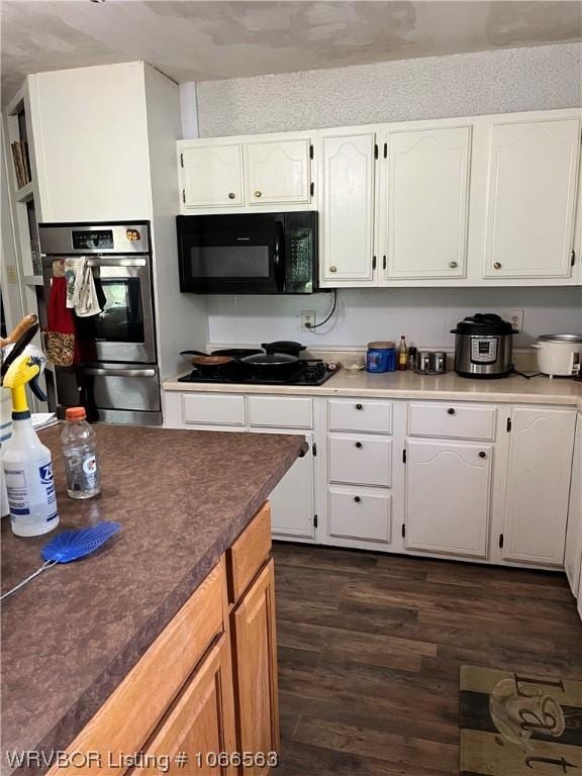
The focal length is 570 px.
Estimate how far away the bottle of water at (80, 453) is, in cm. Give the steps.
Edges: (75, 407), (85, 499)
Actual size ≈ 20.9 cm
Size in the image = √((85 − 75)² + (499 − 407)²) = 93 px
Depth = focal length × actual size ÷ size in the image = 570 × 20.9 ÷ 93 = 128.1 cm
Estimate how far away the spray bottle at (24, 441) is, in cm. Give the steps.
Edges: (16, 357), (35, 537)
Actual size ≈ 33.6 cm
Size in the image = √((35 − 16)² + (537 − 357)²) = 181 px
Depth = focal length × actual size ÷ size in the image = 570 × 33.6 ÷ 181 = 105.8 cm
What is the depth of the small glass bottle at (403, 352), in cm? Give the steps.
Edges: (403, 335), (403, 371)
Actual size ≈ 19.7 cm
Size in the image = 371 − 335 = 36 px
Depth = focal length × actual size ÷ size in the image = 570 × 19.7 ÷ 36 = 311.9 cm
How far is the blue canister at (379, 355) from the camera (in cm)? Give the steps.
Edges: (381, 341), (381, 373)
Actual size ≈ 17.0 cm
Size in the image = 373 − 341 = 32 px
Depth = focal length × actual size ÷ size in the image = 570 × 17.0 ÷ 32 = 302.8 cm
